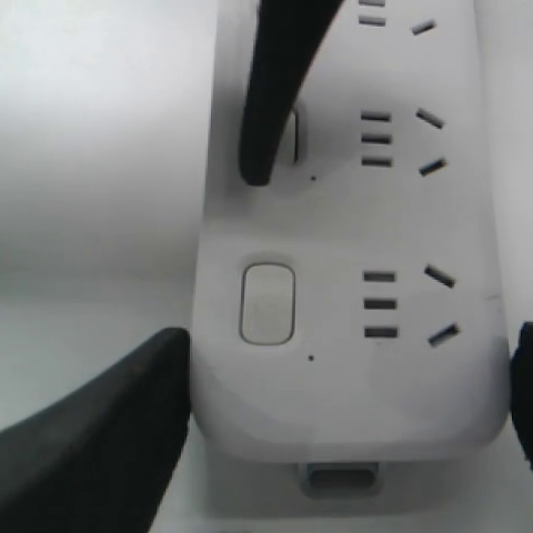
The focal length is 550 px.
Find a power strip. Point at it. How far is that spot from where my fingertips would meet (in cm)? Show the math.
Where the fingertips would meet: pixel (355, 387), depth ≈ 12.0 cm
Power strip: pixel (373, 230), depth ≈ 12.7 cm
Ahead = object depth - fingertip depth = 12.7 - 12.0 = 0.7 cm
Right of the fingertips ≈ 0.4 cm
Down from the fingertips ≈ -3.4 cm
Distance = sqrt(ahead^2 + right^2 + down^2) = sqrt(0.7^2 + 0.4^2 + (-3.4)^2) = 3.5 cm
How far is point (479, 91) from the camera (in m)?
0.146
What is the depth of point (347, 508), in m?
0.134
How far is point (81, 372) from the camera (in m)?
0.135
